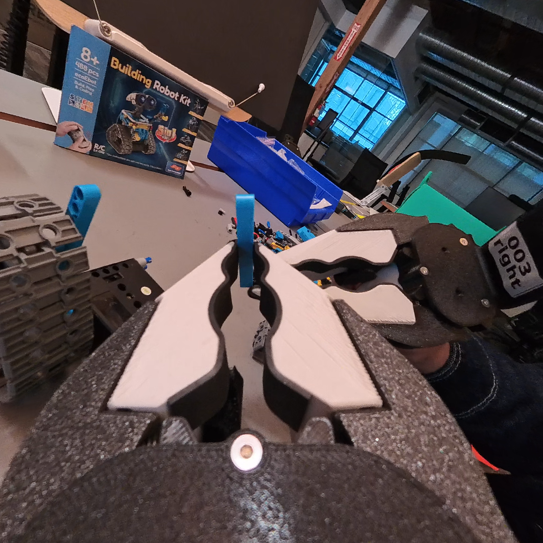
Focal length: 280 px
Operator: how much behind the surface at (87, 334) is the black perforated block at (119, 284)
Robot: 1.7 inches
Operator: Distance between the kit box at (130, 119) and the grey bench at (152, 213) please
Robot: 5.5 inches
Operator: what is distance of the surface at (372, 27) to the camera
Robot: 192.4 inches
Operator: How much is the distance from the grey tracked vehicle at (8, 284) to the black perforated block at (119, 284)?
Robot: 3.4 inches
